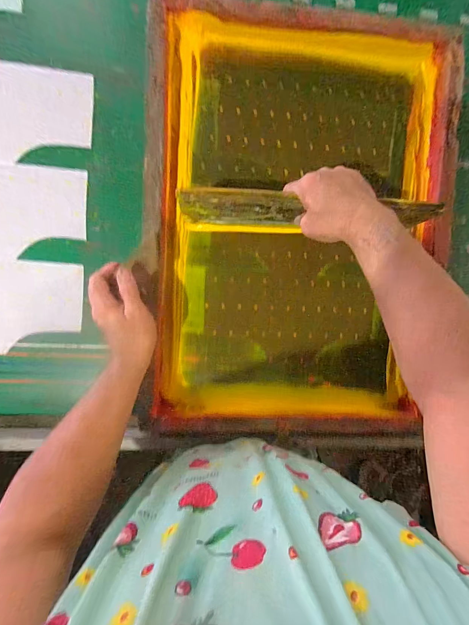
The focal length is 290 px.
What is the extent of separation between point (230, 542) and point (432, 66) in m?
0.777

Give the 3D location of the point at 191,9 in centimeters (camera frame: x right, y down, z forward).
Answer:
(-6.7, -48.2, 52.0)

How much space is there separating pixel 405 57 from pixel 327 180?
368 millimetres

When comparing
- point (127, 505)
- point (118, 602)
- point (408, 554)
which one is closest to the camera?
point (408, 554)

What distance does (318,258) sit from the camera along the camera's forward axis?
53.4 centimetres

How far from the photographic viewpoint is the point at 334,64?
0.549 meters

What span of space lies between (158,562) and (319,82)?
0.719 metres

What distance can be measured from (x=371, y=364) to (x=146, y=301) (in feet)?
1.369

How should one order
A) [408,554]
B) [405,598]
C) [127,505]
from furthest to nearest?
[127,505], [408,554], [405,598]

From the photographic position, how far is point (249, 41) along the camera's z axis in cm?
54.3

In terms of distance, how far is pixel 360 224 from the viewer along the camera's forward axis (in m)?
0.351

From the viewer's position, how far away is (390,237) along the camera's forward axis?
332 millimetres

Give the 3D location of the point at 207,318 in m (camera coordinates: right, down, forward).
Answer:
(-0.047, 0.014, 0.530)

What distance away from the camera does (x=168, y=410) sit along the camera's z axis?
503 mm

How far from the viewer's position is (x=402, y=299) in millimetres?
310

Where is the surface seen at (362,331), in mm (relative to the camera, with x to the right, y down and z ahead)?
(240, 37, 529)

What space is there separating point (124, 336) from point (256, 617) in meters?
0.336

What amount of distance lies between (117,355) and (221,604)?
1.015ft

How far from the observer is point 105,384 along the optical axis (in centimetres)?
39.2

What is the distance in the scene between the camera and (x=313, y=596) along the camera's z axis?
0.171m

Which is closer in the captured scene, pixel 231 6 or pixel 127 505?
pixel 127 505

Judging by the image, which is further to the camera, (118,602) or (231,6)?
(231,6)

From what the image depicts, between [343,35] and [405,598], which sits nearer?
[405,598]
